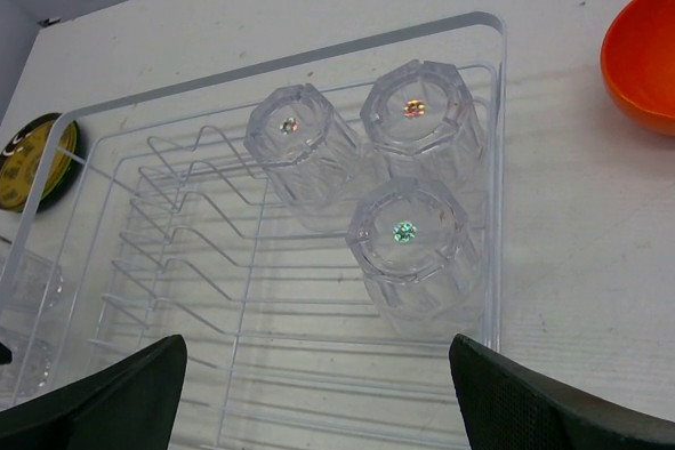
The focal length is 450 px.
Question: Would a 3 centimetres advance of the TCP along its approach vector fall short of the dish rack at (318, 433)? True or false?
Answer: true

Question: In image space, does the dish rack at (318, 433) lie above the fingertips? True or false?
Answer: False.

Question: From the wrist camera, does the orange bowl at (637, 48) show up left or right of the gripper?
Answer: The answer is right.

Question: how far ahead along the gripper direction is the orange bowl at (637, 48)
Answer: Estimated 226 millimetres.

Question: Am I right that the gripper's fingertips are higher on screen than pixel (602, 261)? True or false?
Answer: False.

